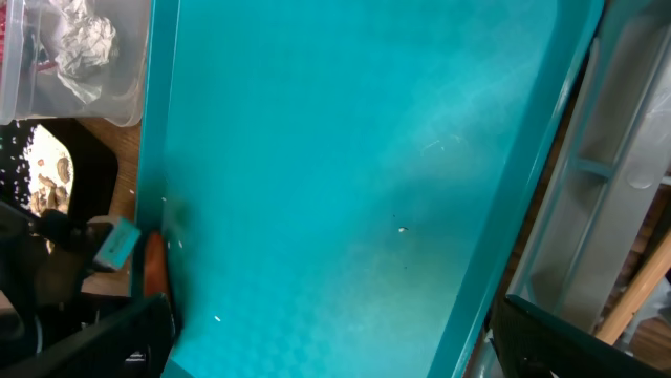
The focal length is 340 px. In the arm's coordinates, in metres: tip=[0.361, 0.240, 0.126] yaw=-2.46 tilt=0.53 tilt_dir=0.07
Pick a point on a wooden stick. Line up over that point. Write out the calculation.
Wooden stick: at (648, 277)
Spot straight below the gripper: (424, 218)
Gap right in the picture ≈ 0.094 m
Gap up in the picture ≈ -0.004 m
Picture right, in the arm's axes = (cos(yaw), sin(yaw)) = (cos(-2.46), sin(-2.46)) = (-0.777, -0.630)
Picture up, in the arm's axes = (-sin(yaw), cos(yaw)) = (0.630, -0.777)
Move = gap right × picture right + gap up × picture up = 0.094 × (-0.777, -0.630) + (-0.004) × (0.630, -0.777) = (-0.076, -0.056) m
Goal = tip + move = (0.361, 0.240) + (-0.076, -0.056) = (0.285, 0.184) m
Distance to move = √((-0.076)² + (-0.056)²) = 0.094 m
Lined up before moving (within 0.02 m)? 0.094 ≥ 0.02, so no
